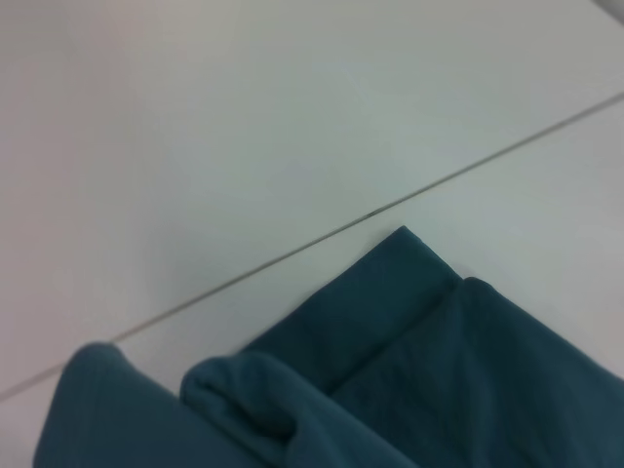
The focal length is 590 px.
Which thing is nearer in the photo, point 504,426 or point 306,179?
point 504,426

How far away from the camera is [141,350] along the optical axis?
418 mm

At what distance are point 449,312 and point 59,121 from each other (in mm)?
368

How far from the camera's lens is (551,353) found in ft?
1.47

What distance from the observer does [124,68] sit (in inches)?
22.44

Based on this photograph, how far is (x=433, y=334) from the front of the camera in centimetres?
44.9

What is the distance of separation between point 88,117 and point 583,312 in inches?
17.70

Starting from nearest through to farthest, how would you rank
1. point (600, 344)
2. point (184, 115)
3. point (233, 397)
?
1. point (233, 397)
2. point (600, 344)
3. point (184, 115)

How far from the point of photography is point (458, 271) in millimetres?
488

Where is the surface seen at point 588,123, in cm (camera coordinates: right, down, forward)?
(28.9, -11.7, 61.3)

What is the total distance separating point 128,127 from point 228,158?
0.307 ft

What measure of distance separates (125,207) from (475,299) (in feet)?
0.94

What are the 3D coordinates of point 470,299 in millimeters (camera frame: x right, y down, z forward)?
(127, 48, 460)

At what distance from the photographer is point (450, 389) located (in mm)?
426

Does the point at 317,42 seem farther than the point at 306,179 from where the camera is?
Yes

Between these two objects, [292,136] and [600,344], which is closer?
[600,344]

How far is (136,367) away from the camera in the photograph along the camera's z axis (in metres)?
0.41

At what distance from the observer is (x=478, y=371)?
43.4 cm

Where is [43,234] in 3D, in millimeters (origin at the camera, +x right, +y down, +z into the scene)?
(-201, -2, 460)

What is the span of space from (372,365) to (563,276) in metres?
0.19

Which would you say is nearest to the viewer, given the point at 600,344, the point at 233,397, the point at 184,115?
the point at 233,397

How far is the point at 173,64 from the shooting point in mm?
581

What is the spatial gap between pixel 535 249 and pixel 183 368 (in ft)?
1.01
